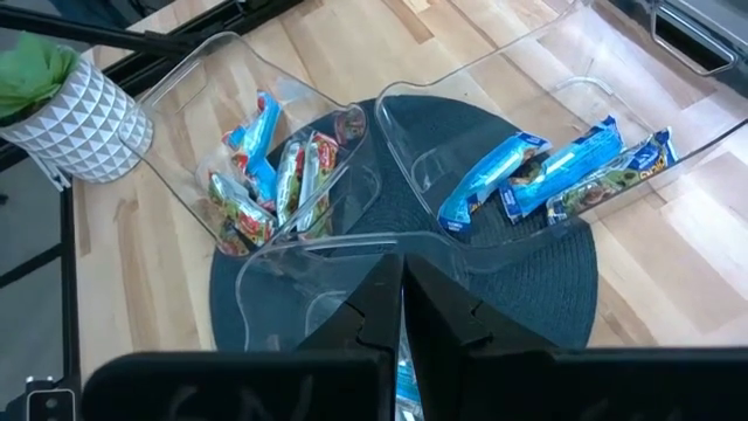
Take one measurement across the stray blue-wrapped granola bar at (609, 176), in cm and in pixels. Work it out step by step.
True size ≈ 2.6 cm
Endpoints: (604, 166), (617, 192)
Size in pixels = √((617 - 604)² + (192 - 166)²) = 29 px
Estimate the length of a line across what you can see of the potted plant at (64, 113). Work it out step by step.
True size ≈ 12.9 cm
Endpoints: (33, 157), (97, 69)
Size in pixels = √((97 - 33)² + (157 - 69)²) = 109 px
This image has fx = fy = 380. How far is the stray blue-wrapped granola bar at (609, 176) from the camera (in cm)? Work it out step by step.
Distance from the camera = focal length × true size / size in pixels = 380 × 2.6 / 29 = 34.1 cm
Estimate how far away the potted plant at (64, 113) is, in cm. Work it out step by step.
Distance from the camera = focal length × true size / size in pixels = 380 × 12.9 / 109 = 45.0 cm
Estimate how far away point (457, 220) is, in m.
0.343
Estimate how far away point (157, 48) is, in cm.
53.7
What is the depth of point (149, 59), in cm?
58.8
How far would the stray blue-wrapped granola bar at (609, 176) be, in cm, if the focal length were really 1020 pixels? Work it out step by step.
Distance from the camera = focal length × true size / size in pixels = 1020 × 2.6 / 29 = 91.4 cm
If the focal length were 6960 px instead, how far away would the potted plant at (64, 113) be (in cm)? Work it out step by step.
Distance from the camera = focal length × true size / size in pixels = 6960 × 12.9 / 109 = 823.7 cm
